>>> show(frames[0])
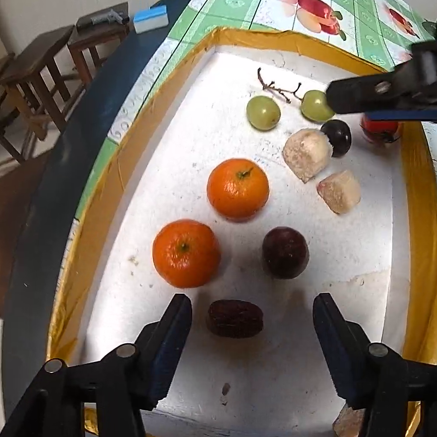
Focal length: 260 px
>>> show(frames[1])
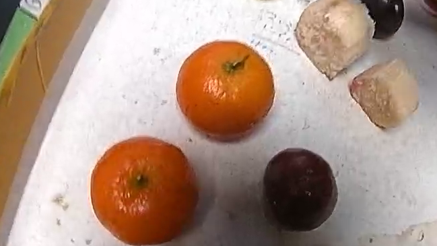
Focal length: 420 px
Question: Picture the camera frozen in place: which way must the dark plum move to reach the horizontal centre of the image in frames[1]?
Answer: left

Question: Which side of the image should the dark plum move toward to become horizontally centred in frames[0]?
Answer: left

